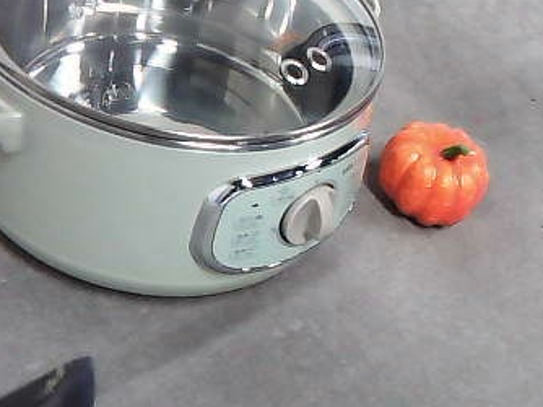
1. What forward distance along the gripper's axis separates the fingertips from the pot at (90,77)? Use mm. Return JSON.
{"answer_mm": 362}
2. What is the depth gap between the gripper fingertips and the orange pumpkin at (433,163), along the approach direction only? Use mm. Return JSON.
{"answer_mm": 405}
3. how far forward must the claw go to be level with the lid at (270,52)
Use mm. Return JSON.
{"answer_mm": 418}
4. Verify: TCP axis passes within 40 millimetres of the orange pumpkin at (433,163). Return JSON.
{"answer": false}
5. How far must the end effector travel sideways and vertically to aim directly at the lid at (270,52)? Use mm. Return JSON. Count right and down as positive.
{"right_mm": -52, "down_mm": -6}
